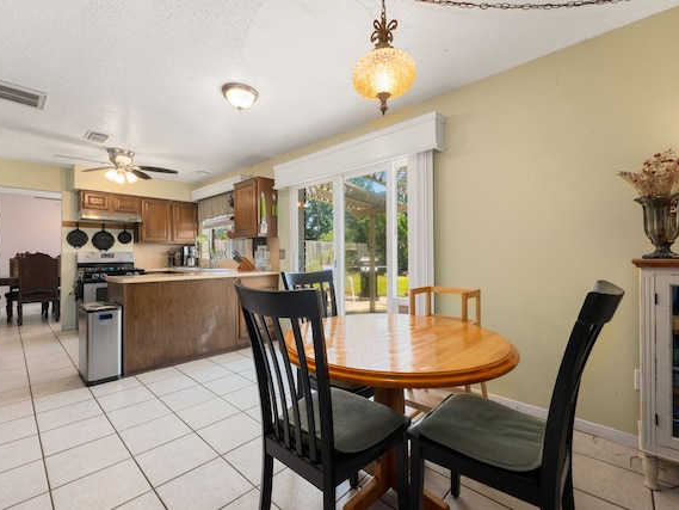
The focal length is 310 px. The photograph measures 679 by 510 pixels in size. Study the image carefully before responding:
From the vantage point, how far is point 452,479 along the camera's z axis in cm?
153

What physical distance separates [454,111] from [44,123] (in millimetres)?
4120

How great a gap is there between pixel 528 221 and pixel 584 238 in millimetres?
347

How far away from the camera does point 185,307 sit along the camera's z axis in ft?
11.0

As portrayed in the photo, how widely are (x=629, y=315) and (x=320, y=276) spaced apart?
1969 millimetres

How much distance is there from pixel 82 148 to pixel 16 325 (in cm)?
334

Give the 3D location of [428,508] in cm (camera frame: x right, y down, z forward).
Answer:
(38, 109, 137)

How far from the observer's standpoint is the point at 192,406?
2366 millimetres

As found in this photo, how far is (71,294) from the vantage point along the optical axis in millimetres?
4777

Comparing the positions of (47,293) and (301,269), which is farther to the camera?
(47,293)

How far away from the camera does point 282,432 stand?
119 centimetres

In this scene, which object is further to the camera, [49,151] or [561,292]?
[49,151]

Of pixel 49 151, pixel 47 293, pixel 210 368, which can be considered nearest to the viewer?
pixel 210 368

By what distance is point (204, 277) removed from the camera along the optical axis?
11.6 feet

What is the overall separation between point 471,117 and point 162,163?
14.1ft

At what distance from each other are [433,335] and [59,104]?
147 inches

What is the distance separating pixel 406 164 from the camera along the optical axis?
10.1 feet

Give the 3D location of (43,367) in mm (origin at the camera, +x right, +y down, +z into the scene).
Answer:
(-3068, 1160, 3122)

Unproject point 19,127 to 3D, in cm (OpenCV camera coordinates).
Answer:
(-347, -138, 326)

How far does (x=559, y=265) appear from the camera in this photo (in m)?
2.24

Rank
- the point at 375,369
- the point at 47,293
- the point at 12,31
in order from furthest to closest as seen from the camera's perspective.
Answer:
the point at 47,293, the point at 12,31, the point at 375,369

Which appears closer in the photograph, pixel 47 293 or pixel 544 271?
pixel 544 271

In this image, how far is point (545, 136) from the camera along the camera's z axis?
229cm
